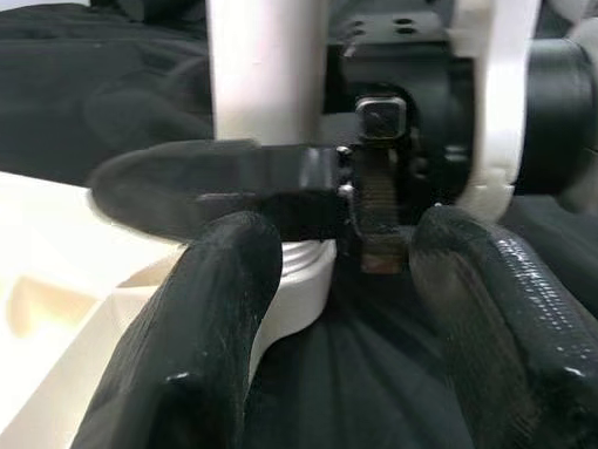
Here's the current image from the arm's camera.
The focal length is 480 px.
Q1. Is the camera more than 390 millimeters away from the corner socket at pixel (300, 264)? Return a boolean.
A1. false

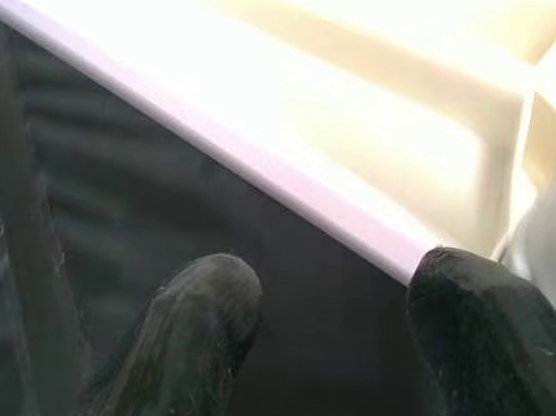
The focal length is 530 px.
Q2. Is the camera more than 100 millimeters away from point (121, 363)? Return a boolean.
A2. false

